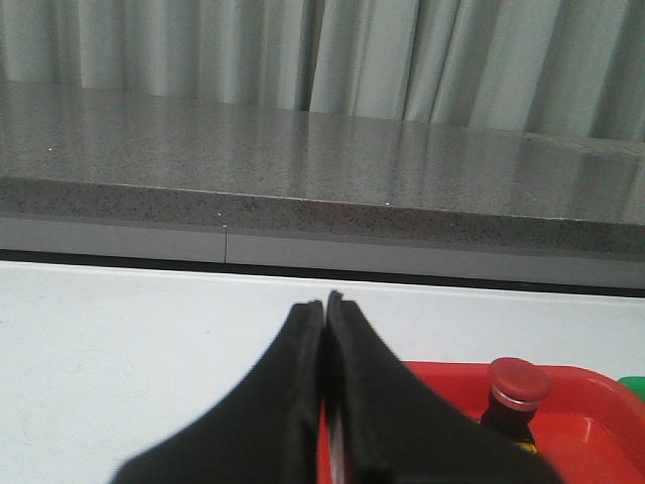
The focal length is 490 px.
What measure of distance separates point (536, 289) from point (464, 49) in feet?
2.411

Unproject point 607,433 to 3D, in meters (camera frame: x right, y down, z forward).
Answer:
(0.218, 0.164, 0.382)

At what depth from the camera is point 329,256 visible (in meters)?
0.581

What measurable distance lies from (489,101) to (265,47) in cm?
56.1

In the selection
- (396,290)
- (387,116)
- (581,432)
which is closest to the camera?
(581,432)

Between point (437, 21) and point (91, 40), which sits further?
point (437, 21)

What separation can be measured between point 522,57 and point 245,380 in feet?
4.148

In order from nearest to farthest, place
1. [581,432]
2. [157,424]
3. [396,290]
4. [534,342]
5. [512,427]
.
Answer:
1. [512,427]
2. [157,424]
3. [581,432]
4. [534,342]
5. [396,290]

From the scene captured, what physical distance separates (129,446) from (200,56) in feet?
2.971

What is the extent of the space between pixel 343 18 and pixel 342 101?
18.8 centimetres

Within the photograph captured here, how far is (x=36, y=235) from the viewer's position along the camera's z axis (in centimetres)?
54.7

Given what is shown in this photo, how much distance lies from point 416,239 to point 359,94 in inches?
28.03

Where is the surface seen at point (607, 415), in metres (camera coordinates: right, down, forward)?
(0.221, 0.153, 0.387)

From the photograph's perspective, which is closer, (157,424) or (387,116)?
(157,424)

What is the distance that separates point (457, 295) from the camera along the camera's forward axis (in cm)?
57.3

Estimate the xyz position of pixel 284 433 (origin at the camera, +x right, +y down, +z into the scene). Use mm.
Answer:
(-5, 28, 66)

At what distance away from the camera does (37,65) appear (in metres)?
1.027

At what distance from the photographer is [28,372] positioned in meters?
0.389

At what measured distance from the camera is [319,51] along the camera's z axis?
1144mm

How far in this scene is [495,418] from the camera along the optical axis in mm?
322

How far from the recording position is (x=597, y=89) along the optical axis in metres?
1.202

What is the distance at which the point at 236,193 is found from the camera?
543 millimetres

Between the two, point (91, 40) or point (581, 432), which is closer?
point (581, 432)
